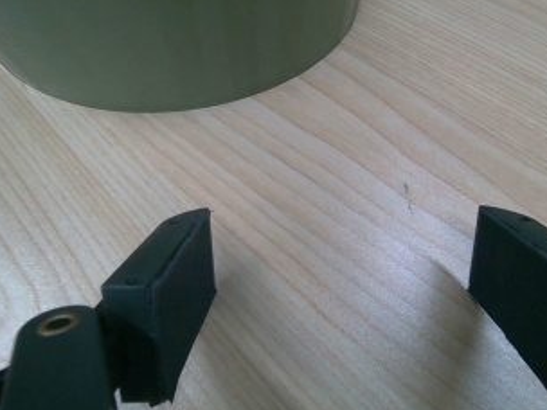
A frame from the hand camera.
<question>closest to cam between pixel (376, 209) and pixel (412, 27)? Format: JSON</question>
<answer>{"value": "pixel (376, 209)"}</answer>
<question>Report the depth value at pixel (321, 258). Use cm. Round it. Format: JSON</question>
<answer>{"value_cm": 11}</answer>
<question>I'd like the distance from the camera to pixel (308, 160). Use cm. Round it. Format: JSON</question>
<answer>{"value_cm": 13}</answer>
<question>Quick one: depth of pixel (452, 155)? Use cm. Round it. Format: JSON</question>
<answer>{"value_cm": 13}</answer>
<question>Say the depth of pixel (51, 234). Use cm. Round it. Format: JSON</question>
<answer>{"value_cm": 12}</answer>
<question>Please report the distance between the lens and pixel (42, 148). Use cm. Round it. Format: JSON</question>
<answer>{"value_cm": 13}</answer>
